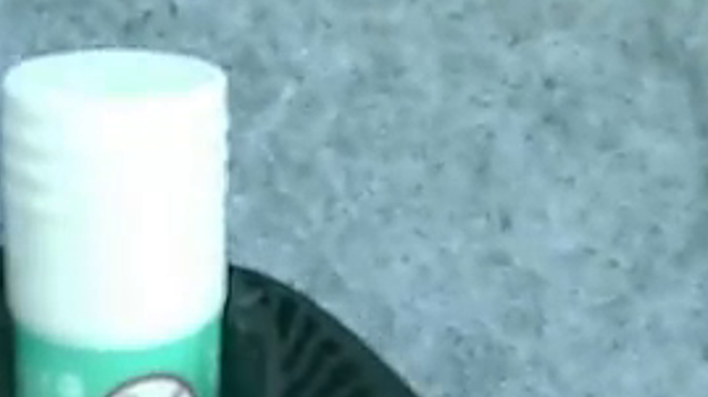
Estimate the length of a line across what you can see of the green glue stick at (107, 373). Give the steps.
Actual size ≈ 1.9 cm
Opposite edges: (19, 373), (217, 373)
Apparent size = 217 − 19 = 198 px
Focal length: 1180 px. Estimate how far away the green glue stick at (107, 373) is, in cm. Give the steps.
Depth = focal length × actual size ÷ apparent size = 1180 × 1.9 ÷ 198 = 11.3 cm
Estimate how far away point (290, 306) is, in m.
0.120
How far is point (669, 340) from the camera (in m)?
0.162
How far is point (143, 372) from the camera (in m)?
0.114
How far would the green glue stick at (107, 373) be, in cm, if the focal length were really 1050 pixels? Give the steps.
Depth = focal length × actual size ÷ apparent size = 1050 × 1.9 ÷ 198 = 10.1 cm
